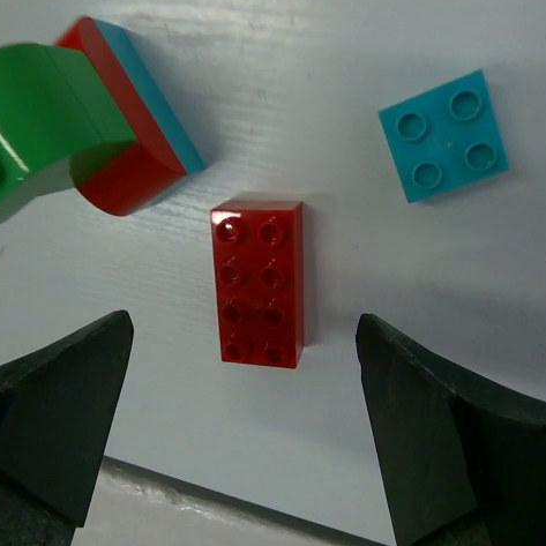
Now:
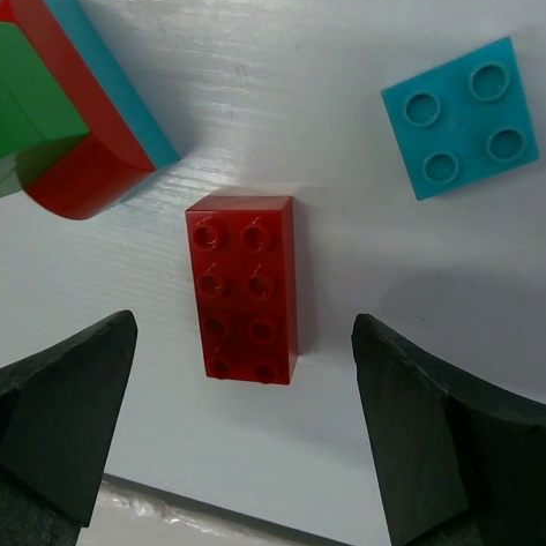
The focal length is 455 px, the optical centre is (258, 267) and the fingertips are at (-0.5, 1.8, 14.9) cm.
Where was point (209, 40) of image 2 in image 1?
[236, 69]
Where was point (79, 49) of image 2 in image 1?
[128, 73]
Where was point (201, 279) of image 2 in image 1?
[221, 270]
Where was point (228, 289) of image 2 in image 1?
[245, 279]
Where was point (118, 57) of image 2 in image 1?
[158, 81]
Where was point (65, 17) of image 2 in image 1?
[117, 48]
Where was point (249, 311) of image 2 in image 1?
[263, 298]
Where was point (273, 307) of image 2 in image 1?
[283, 296]
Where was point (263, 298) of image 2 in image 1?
[275, 287]
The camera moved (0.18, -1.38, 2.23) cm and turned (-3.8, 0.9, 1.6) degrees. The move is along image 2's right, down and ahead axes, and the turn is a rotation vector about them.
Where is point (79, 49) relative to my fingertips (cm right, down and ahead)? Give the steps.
In image 1: (128, 73)
Lens distortion: small
Without the rotation = (128, 73) rotated by (3.8, -0.9, -1.6) degrees = (110, 39)
Disparity in x = 110 - 79 = 31 px
Pixels from centre = 110 - 258 = -148 px
Depth = (focal length * move right - pixels from centre * move ahead) / disparity = (455 * 0.18 - (-148) * 2.23) / 31 = (81.9 - (-330.04)) / 31 = 411.94 / 31 = 13.3 cm
Right of the camera = (x - centre x) * depth / focal length = (79 - 258) * 13.3 / 455 = -5.2 cm
Down from the camera = (y - centre y) * depth / focal length = (49 - 267) * 13.3 / 455 = -6.4 cm
Offset = (right, down, depth) - fingertips = (-5.2, -6.4, 13.3) - (-0.5, 1.8, 14.9) = (-4.7, -8.2, -1.6) cm
Between the fingers? no
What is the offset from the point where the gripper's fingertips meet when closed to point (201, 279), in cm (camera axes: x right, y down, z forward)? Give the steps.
In image 1: (221, 270)
Lens distortion: small
Without the rotation = (221, 270) rotated by (3.8, -0.9, -1.6) degrees = (213, 241)
Disparity in y = 241 - 279 = -38 px
Pixels from centre = 241 - 267 = -26 px
Depth = (focal length * move down - pixels from centre * move ahead) / disparity = (455 * (-1.38) - (-26) * 2.23) / (-38) = (-627.9 - (-57.98)) / (-38) = -569.92 / (-38) = 15.0 cm
Right of the camera = (x - centre x) * depth / focal length = (201 - 258) * 15.0 / 455 = -1.9 cm
Down from the camera = (y - centre y) * depth / focal length = (279 - 267) * 15.0 / 455 = 0.4 cm
Offset = (right, down, depth) - fingertips = (-1.9, 0.4, 15.0) - (-0.5, 1.8, 14.9) = (-1.4, -1.4, 0.1) cm
Between the fingers? maybe
